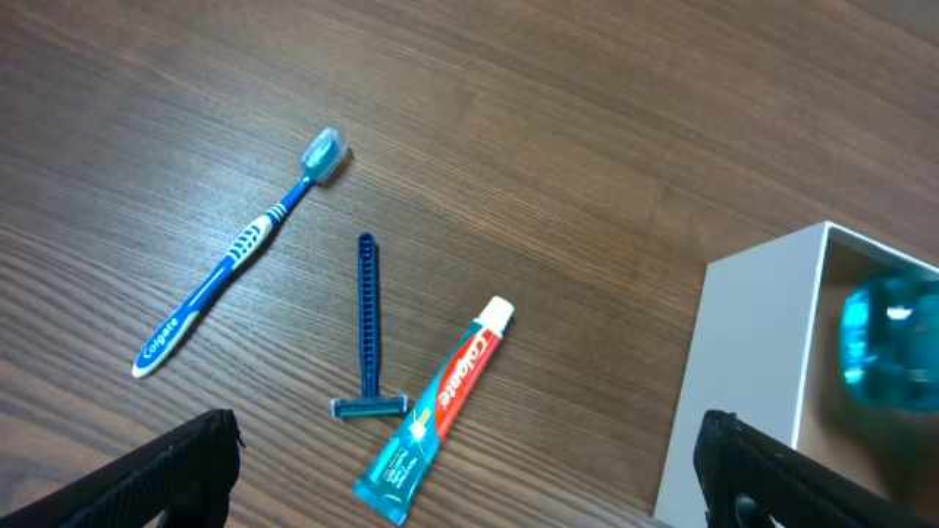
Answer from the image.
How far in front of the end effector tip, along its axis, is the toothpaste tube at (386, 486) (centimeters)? 11.8cm
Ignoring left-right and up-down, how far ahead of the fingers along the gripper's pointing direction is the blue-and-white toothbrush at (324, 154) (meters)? 0.234m
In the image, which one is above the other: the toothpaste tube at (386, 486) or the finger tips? the finger tips
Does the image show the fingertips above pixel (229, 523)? yes
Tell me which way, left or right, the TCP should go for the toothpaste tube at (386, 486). left
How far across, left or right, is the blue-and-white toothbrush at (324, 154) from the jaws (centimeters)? left by 9.3cm
